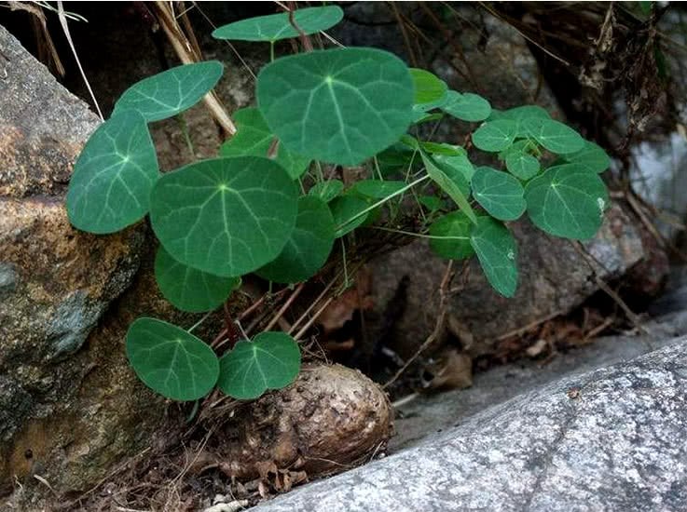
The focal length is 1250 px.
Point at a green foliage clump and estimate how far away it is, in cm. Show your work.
Pixel: (324, 211)
Edges: (78, 226), (600, 148)
Size in pixels = √((600 - 78)² + (226 - 148)²) = 528 px
True size ≈ 21.6 cm
Distance from the camera = focal length · true size / size in pixels = 1250 · 21.6 / 528 = 51.1 cm
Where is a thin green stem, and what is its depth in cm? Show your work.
Pixel: (384, 200)
Edges: (336, 228), (429, 175)
Size in pixels = √((429 - 336)² + (228 - 175)²) = 107 px
True size ≈ 4.5 cm
Distance from the camera = focal length · true size / size in pixels = 1250 · 4.5 / 107 = 52.6 cm
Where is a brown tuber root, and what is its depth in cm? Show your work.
Pixel: (308, 426)
Edges: (216, 452), (388, 402)
Size in pixels = √((388 - 216)² + (452 - 402)²) = 179 px
True size ≈ 7.8 cm
Distance from the camera = focal length · true size / size in pixels = 1250 · 7.8 / 179 = 54.5 cm
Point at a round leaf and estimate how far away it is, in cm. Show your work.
Pixel: (337, 102)
Edges: (257, 101), (412, 102)
Size in pixels = √((412 - 257)² + (102 - 101)²) = 155 px
True size ≈ 5.7 cm
Distance from the camera = focal length · true size / size in pixels = 1250 · 5.7 / 155 = 46.0 cm
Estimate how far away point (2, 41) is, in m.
0.545
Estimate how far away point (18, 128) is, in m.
0.525
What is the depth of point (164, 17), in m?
0.605
